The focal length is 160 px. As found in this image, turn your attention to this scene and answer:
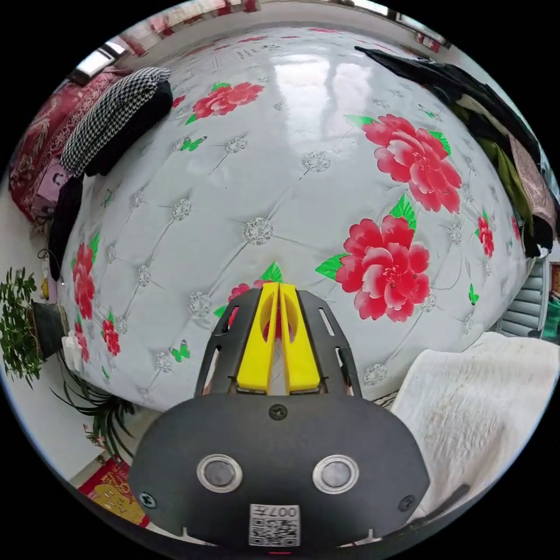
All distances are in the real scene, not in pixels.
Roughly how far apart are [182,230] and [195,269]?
0.062 metres

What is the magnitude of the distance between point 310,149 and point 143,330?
380 mm

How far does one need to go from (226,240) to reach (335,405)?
0.641 ft

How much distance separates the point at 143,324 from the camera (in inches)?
8.27

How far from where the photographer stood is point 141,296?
0.209 m

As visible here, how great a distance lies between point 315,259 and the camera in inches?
7.22

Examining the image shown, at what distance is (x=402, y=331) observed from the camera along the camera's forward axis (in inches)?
6.83

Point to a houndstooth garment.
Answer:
[114,119]

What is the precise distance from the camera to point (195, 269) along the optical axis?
197mm

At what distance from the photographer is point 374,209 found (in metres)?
0.173

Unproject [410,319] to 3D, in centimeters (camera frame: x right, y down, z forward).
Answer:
(16.9, 4.5, 17.2)

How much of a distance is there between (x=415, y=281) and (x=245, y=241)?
0.224 meters

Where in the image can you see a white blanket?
(490, 396)

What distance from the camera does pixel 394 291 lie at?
6.90 inches

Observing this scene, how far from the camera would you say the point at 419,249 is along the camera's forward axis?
0.556 ft

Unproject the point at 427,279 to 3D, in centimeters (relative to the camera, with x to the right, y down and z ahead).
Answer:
(19.7, -0.7, 17.0)
